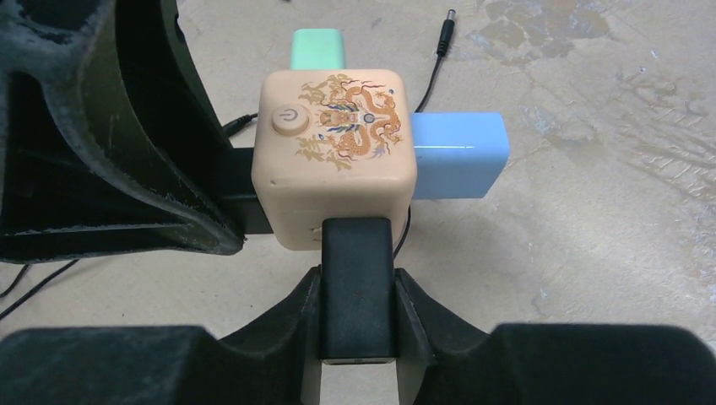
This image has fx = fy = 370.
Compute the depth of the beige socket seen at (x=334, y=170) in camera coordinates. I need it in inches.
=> Around 4.9 inches.
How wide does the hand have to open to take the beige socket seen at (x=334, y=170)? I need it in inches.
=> Somewhere near 2.2 inches.
